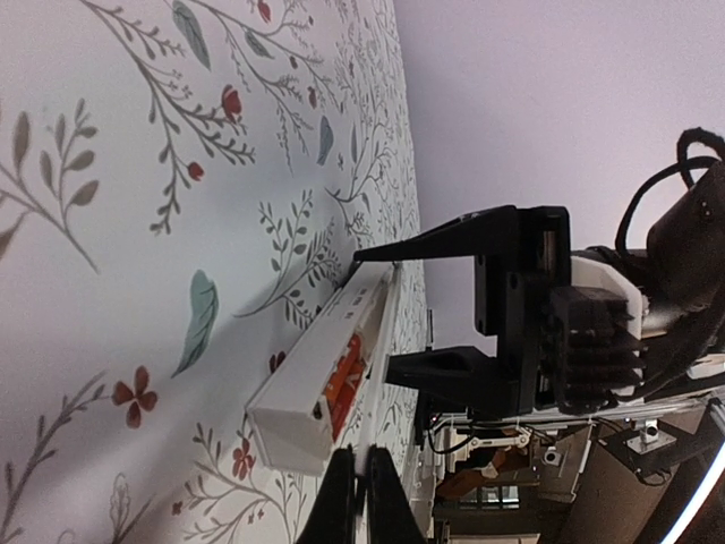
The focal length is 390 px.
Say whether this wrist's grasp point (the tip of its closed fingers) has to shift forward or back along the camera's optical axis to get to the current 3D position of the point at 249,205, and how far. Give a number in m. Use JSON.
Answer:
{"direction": "forward", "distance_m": 0.028}

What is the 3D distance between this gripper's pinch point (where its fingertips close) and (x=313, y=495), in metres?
0.08

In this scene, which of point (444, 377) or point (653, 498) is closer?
point (444, 377)

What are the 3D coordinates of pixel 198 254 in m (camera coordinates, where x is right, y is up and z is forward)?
(-0.042, 0.003, 0.094)

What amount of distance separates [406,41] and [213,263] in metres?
0.64

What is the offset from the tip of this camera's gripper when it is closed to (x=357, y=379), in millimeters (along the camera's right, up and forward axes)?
(-1, 10, 50)

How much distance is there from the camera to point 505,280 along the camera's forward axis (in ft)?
0.63

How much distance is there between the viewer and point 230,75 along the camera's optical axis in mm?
108

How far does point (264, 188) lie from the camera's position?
13.1 cm

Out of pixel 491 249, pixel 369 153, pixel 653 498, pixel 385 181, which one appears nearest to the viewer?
pixel 491 249

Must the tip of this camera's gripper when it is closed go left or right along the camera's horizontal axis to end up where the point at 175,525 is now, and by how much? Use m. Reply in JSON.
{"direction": "left", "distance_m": 0.045}

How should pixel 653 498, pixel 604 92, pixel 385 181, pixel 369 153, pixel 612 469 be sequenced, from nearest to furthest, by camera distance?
pixel 369 153 < pixel 385 181 < pixel 604 92 < pixel 653 498 < pixel 612 469

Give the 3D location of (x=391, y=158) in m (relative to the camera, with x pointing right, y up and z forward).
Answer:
(0.034, 0.115, 0.401)

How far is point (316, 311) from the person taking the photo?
173 millimetres

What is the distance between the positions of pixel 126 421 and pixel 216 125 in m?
0.08

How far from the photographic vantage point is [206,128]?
97mm

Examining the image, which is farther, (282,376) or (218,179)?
(282,376)

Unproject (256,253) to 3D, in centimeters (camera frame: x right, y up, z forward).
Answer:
(-3.4, 0.4, 12.5)

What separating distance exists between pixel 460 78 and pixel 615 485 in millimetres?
4218

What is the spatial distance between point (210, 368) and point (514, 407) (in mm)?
140

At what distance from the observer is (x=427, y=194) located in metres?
0.69

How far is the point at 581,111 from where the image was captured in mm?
578

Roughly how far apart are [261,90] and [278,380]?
0.10 meters

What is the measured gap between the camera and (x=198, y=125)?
94mm

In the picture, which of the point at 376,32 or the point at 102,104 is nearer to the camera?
the point at 102,104

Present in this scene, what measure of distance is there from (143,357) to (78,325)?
19 millimetres

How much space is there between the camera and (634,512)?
247.3cm
